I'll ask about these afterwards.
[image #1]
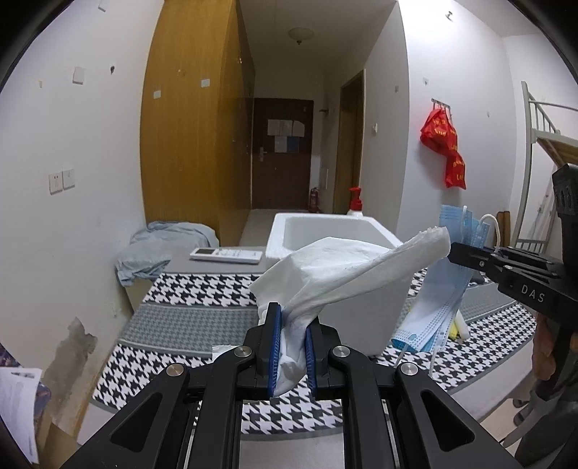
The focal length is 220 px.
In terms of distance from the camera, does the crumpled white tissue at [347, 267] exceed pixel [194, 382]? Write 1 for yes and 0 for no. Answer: 1
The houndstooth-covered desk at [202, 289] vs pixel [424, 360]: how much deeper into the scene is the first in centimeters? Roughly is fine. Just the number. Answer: 17
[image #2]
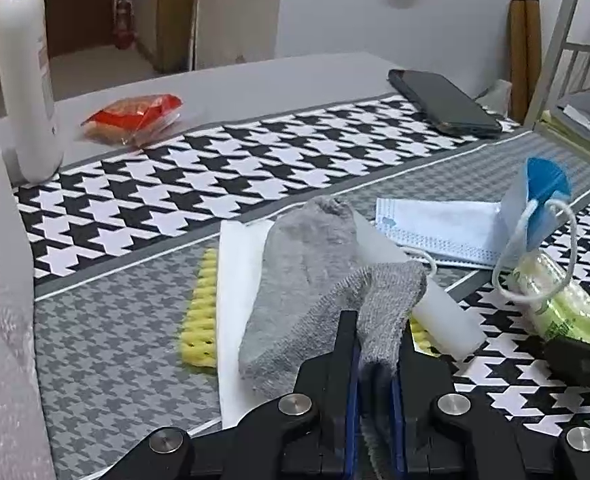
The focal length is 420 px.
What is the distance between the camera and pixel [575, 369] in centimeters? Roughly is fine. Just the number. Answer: 15
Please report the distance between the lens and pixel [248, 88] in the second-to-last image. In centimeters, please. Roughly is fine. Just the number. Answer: 238
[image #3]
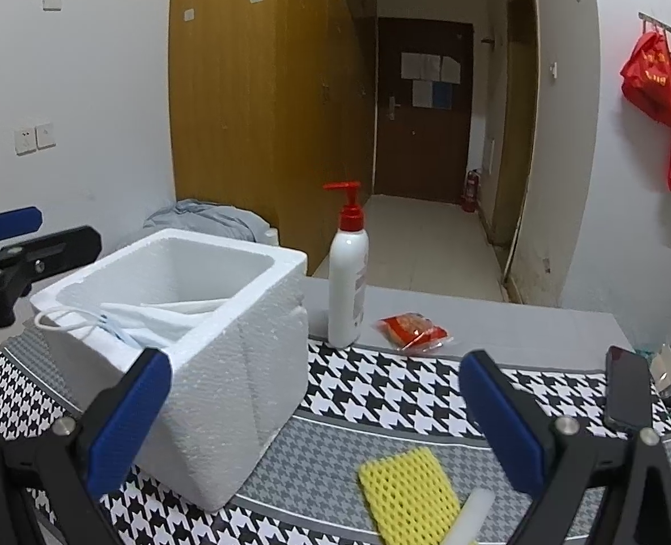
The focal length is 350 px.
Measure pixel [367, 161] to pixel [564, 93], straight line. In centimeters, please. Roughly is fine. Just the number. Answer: 239
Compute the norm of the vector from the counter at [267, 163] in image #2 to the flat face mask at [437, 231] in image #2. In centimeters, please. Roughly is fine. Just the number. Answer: 14
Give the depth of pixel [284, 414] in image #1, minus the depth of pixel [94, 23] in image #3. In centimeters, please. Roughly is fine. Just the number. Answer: -62
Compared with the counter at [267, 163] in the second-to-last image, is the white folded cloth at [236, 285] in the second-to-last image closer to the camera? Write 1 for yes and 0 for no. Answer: 1
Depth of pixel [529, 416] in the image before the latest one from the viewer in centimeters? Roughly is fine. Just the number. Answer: 16
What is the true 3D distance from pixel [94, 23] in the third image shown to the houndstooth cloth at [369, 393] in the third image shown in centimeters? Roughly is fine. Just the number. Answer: 152
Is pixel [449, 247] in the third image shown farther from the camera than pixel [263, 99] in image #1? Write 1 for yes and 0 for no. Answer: 0
